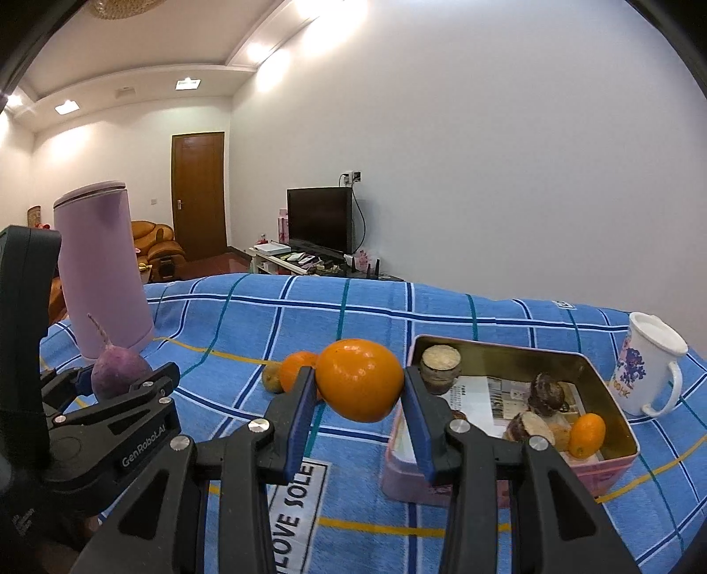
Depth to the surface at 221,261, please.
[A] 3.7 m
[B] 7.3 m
A
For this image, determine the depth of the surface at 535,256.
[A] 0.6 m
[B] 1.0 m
B
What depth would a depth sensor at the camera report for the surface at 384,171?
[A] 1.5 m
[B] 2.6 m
A
